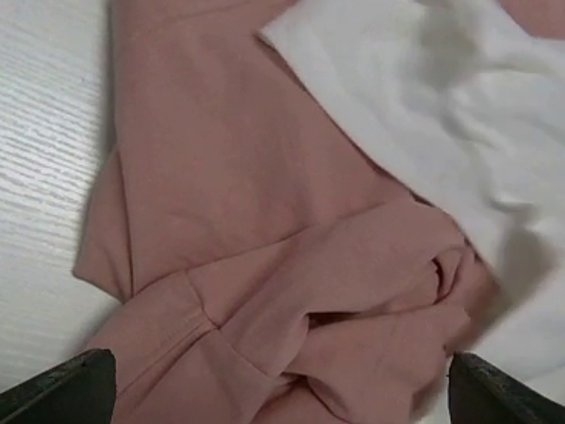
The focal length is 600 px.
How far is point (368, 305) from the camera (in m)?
0.24
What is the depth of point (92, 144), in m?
0.26
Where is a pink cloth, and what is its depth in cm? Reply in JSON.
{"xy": [300, 296], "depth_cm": 23.1}
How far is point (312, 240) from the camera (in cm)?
25.1
